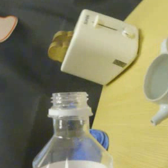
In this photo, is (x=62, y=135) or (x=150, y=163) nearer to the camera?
(x=62, y=135)

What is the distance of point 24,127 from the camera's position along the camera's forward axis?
507 mm

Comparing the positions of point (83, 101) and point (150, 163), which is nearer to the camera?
point (83, 101)

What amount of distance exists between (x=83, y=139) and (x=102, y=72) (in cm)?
37.5

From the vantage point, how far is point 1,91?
52.7 cm

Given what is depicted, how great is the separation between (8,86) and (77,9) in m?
0.450

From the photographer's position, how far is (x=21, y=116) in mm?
516

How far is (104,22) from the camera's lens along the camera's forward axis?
0.392m

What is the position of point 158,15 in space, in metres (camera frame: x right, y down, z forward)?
(0.176, -0.183, 0.368)

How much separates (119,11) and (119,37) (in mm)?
386

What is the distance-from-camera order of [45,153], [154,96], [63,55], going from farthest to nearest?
[63,55] → [154,96] → [45,153]

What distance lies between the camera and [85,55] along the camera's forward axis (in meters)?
0.416

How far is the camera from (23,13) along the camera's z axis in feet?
2.148

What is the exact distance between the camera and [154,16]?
390 millimetres

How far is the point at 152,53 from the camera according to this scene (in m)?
0.357

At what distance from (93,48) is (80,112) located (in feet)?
0.962

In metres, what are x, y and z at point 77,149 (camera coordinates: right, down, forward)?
(-0.003, 0.046, 0.105)
